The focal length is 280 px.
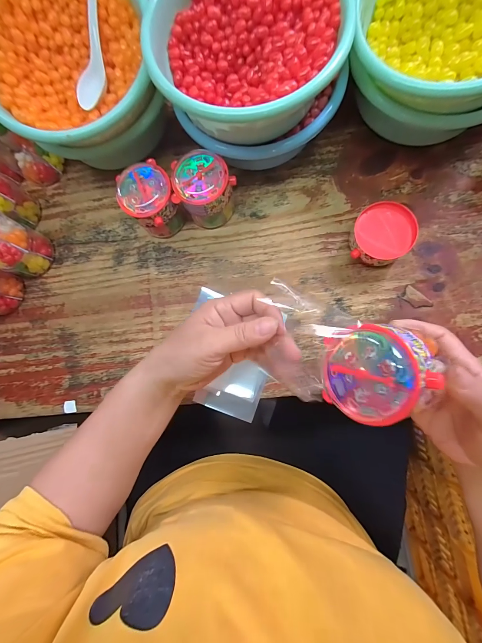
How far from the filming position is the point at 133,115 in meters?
0.305

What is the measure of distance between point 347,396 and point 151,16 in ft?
1.243

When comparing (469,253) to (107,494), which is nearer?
(107,494)

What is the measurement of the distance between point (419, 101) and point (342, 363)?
0.891ft

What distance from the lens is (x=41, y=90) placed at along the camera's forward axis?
30.4cm

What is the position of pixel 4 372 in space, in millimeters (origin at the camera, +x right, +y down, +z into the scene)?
(-330, 71, 386)

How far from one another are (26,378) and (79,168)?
0.306 meters

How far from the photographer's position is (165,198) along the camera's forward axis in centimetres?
31.5

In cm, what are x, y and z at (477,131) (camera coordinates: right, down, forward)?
(28.8, -23.2, 33.8)

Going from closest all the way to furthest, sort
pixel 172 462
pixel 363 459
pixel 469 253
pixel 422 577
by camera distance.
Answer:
1. pixel 469 253
2. pixel 363 459
3. pixel 172 462
4. pixel 422 577

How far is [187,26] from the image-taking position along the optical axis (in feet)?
0.933

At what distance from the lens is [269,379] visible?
1.126ft

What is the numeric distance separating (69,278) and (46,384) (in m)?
0.149

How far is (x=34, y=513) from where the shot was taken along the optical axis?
0.230m

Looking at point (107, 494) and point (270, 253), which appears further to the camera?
point (270, 253)

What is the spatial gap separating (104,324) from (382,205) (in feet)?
1.238

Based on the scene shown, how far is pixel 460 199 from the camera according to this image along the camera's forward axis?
33.8 cm

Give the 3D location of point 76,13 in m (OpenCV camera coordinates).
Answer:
(-0.172, -0.322, 0.290)

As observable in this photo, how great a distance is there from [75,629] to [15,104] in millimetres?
442

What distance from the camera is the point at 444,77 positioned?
24.7 cm

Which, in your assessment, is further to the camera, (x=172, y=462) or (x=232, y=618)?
(x=172, y=462)

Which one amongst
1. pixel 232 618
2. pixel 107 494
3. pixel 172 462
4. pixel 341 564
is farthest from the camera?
pixel 172 462

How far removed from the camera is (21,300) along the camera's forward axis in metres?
0.389
